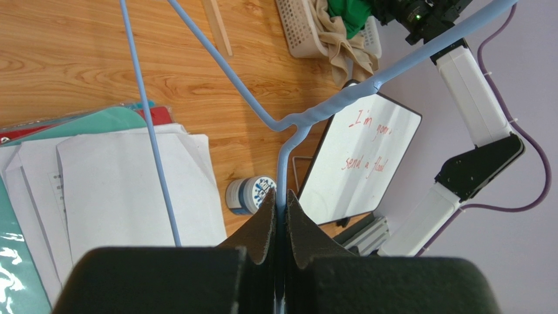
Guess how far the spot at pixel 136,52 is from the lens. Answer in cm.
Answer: 40.0
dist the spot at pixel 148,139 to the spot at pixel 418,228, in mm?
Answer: 492
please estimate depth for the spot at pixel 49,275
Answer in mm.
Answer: 276
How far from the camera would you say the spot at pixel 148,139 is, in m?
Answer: 0.387
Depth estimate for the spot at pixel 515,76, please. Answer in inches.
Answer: 25.3
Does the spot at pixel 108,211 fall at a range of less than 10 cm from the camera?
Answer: No.
